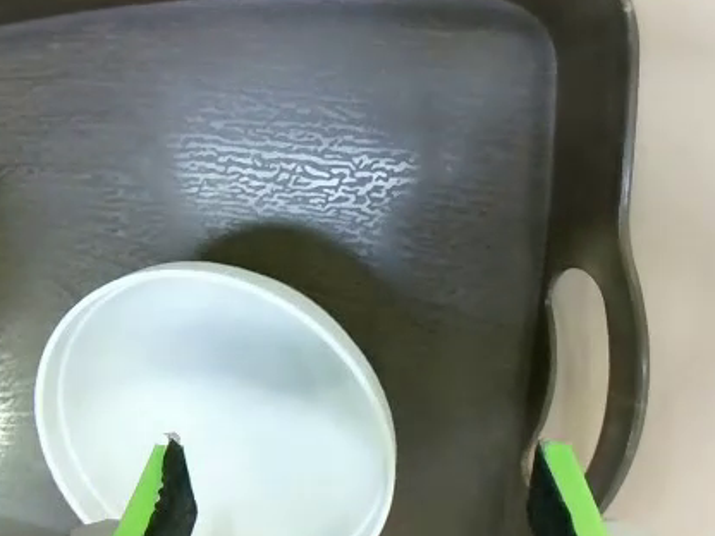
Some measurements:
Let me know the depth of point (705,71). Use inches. It's 7 in away.
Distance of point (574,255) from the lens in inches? Roughly 7 in.
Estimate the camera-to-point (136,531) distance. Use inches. Close to 4 in.
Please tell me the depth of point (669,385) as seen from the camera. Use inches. I'd estimate 8 in.
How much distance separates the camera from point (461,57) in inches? It's roughly 7 in from the lens.
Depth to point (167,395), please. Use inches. Roughly 8 in from the viewpoint.
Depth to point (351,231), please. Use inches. 8 in, roughly.
